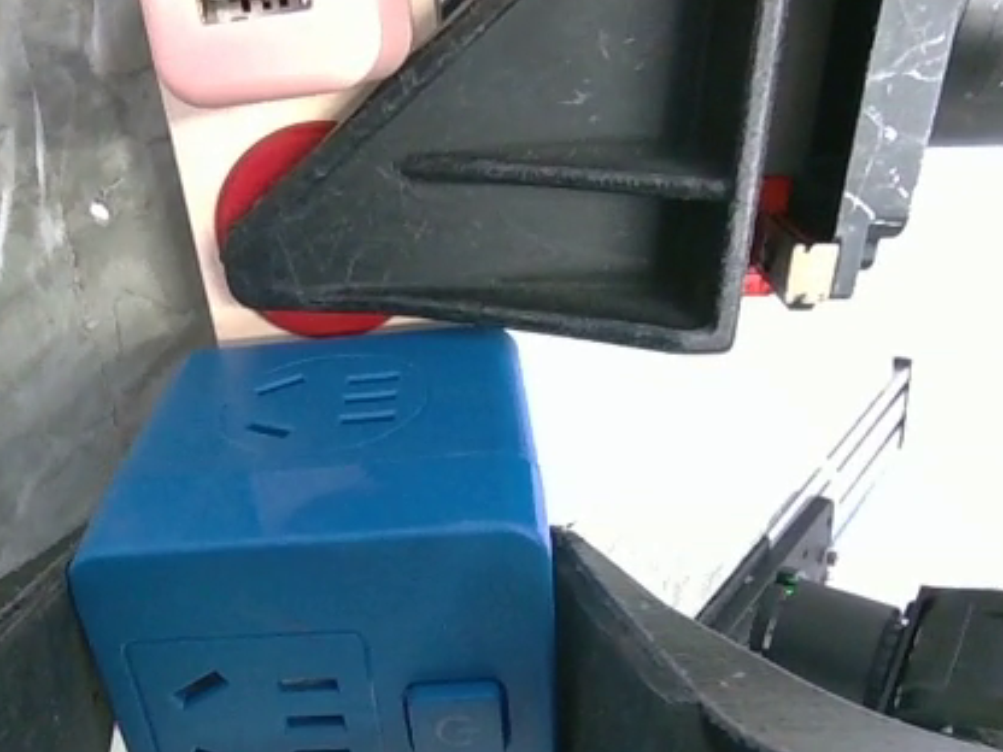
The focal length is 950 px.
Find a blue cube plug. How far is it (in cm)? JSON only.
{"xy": [321, 596], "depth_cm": 11.3}
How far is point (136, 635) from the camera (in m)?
0.12
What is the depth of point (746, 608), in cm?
48.0
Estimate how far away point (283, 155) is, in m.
0.15
